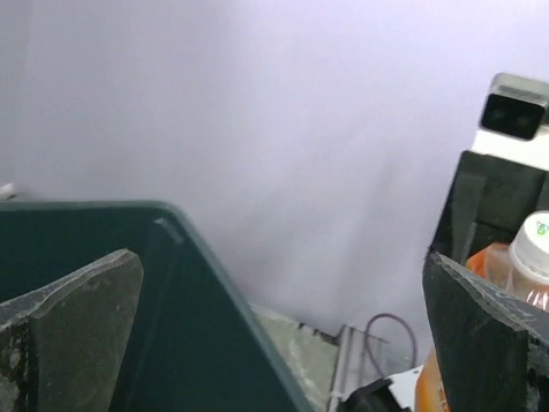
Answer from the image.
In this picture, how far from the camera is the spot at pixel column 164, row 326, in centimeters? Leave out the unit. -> 48.8
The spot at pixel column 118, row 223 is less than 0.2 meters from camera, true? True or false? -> False.
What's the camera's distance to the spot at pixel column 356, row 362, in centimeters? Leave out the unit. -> 89.3
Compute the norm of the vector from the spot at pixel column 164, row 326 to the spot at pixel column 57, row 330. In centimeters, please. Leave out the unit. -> 40.1
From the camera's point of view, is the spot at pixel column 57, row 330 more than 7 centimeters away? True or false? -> True.
